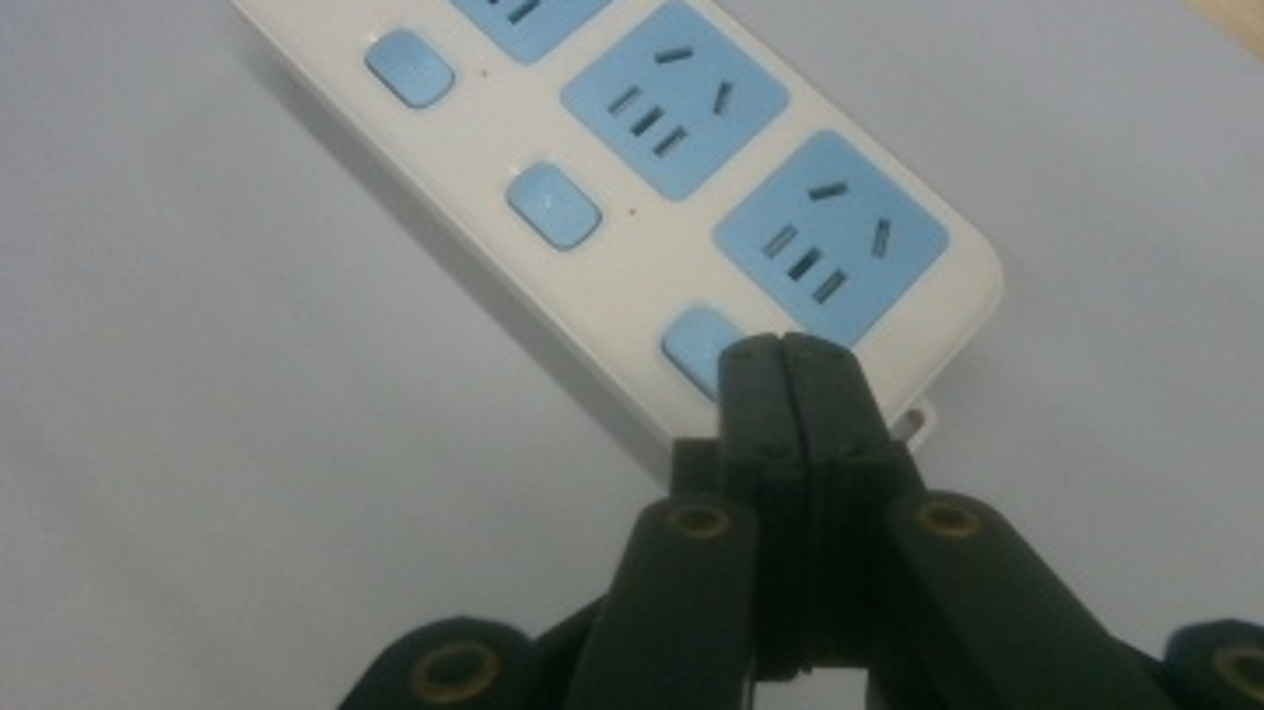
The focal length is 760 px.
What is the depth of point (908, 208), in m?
0.148
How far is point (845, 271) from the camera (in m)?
0.144
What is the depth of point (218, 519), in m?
0.156
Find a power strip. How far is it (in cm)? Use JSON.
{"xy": [674, 197], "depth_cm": 14.6}
